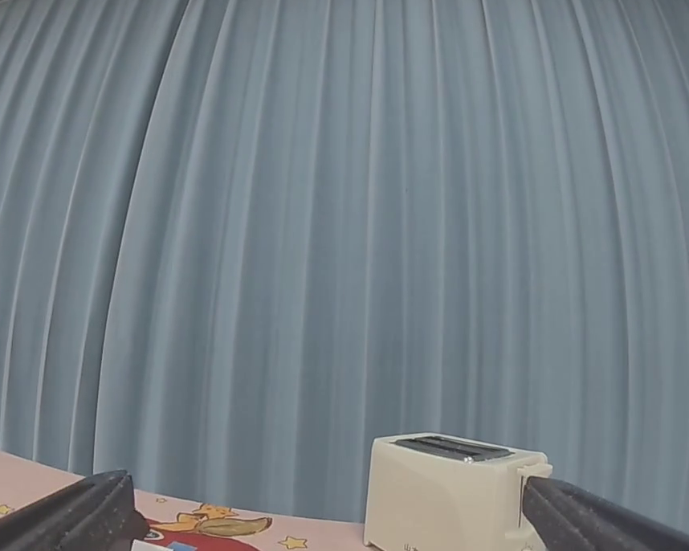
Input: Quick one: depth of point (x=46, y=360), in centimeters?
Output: Approximately 121.2 cm.
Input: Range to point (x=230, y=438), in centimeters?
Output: Somewhere near 112.6 cm.
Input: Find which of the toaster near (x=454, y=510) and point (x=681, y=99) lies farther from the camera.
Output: Point (x=681, y=99), by depth.
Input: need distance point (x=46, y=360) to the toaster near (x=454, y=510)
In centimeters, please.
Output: Close to 137.9 cm.
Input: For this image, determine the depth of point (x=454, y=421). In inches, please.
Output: 43.1 in.
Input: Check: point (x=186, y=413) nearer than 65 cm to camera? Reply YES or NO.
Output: NO
